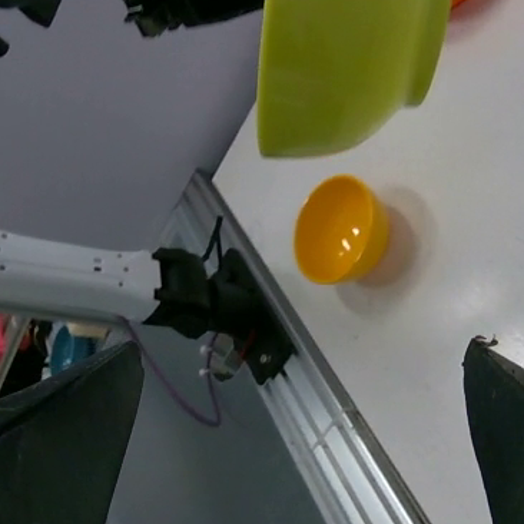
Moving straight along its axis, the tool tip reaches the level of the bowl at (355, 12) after 10 centimetres.
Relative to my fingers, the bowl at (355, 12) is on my right.
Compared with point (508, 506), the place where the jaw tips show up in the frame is higher.
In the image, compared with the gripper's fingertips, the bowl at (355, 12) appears higher.
